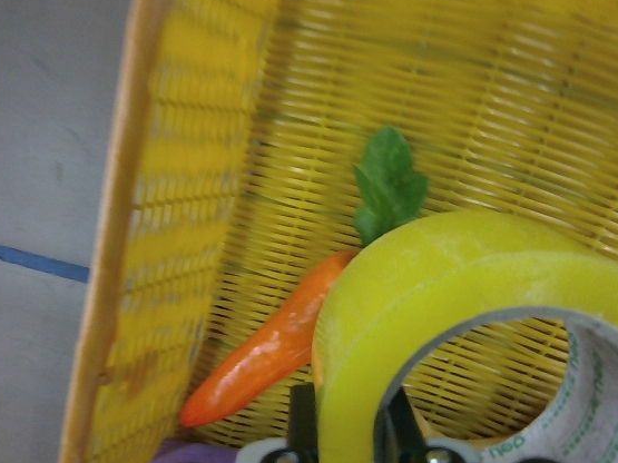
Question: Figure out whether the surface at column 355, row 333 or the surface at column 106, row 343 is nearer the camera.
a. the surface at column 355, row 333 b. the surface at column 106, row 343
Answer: a

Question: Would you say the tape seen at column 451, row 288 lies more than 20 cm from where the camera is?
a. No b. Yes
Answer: a

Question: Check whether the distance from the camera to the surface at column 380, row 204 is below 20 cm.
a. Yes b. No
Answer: b

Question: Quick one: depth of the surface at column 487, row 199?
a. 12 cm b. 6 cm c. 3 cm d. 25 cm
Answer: d

